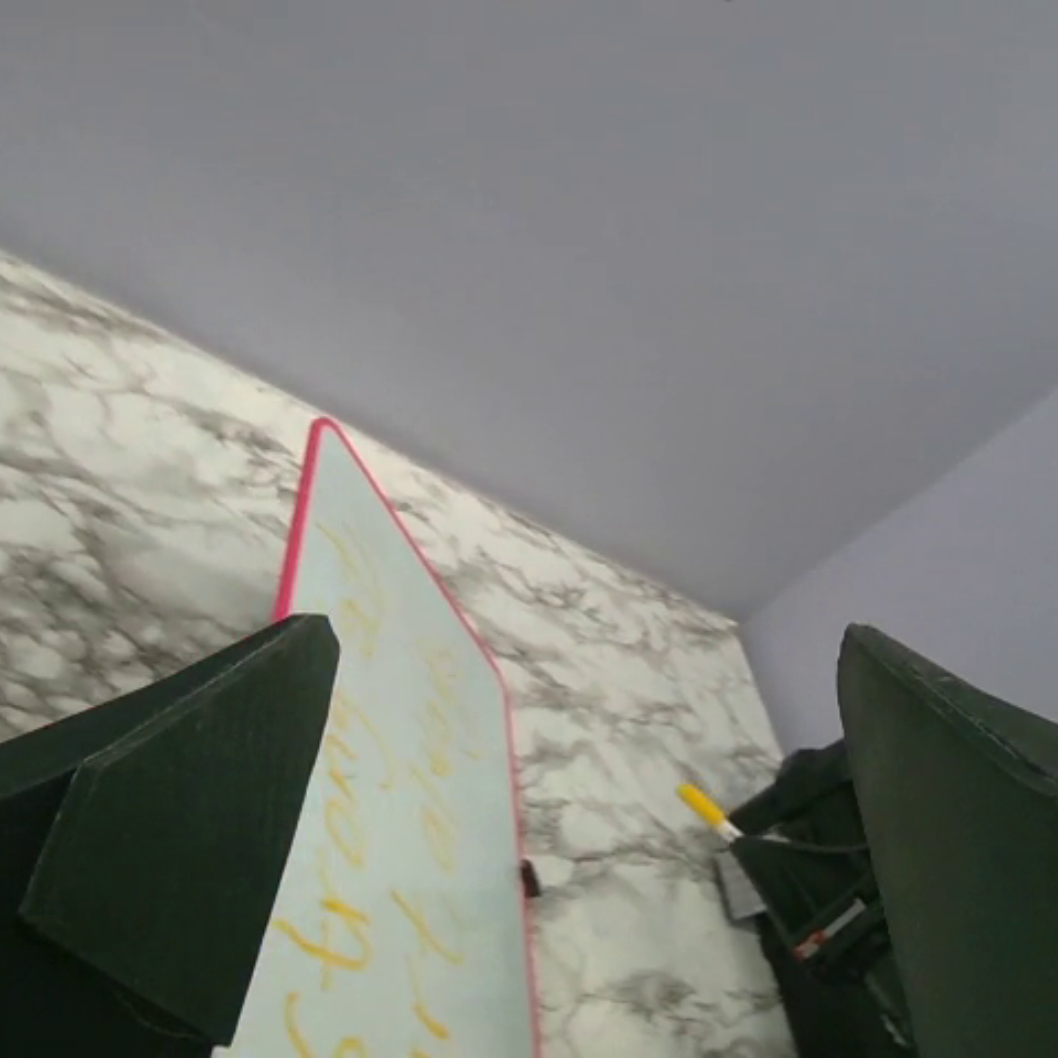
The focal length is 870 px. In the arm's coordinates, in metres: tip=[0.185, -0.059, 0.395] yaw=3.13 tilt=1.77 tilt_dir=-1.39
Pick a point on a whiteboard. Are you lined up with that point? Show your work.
Whiteboard: pixel (393, 953)
Spot straight below the gripper: left of the picture
Gap right in the picture ≈ 0.122 m
Gap up in the picture ≈ 0.103 m
Picture right, in the arm's axes = (cos(yaw), sin(yaw)) = (cos(3.13), sin(3.13)) = (-1.000, 0.012)
Picture up, in the arm's axes = (-sin(yaw), cos(yaw)) = (-0.012, -1.000)
Move = gap right × picture right + gap up × picture up = 0.122 × (-1.000, 0.012) + 0.103 × (-0.012, -1.000) = (-0.123, -0.102) m
Target = tip + move = (0.185, -0.059) + (-0.123, -0.102) = (0.062, -0.161) m
Distance to move = √((-0.123)² + (-0.102)²) = 0.160 m
Lined up (within 0.02 m)? 0.160 ≥ 0.02, so no
